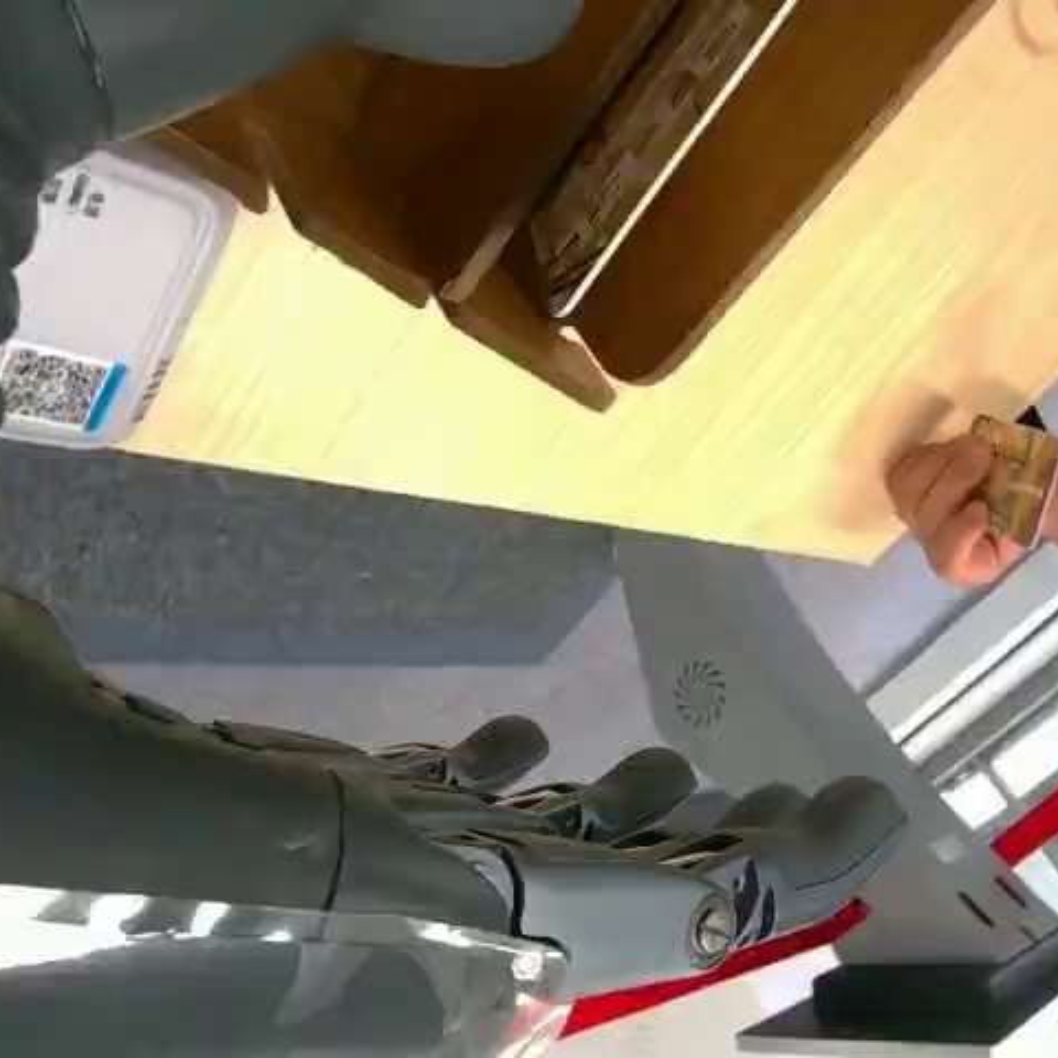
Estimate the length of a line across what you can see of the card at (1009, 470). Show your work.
Physical size ≈ 6.1 cm
Edges: (994, 534), (1020, 425)
Size in pixels = √((1020 − 994)² + (534 − 425)²) = 112 px
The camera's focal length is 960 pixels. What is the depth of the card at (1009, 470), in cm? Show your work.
Distance = focal length × physical size / size in pixels = 960 × 6.1 / 112 = 52.3 cm
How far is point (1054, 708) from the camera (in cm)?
375.3
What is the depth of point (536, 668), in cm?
218.4
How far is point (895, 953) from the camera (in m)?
1.094
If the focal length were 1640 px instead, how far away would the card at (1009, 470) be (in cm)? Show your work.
Distance = focal length × physical size / size in pixels = 1640 × 6.1 / 112 = 89.3 cm
